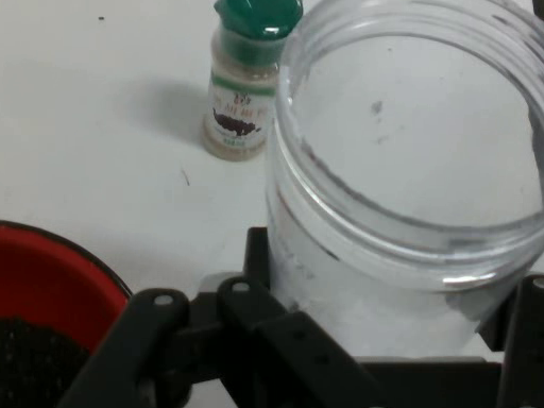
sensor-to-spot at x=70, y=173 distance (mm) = 337
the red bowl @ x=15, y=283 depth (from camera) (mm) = 270
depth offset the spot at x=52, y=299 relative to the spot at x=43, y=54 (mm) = -99
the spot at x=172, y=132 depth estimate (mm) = 357
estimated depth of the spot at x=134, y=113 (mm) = 359
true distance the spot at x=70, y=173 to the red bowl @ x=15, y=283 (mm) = 83
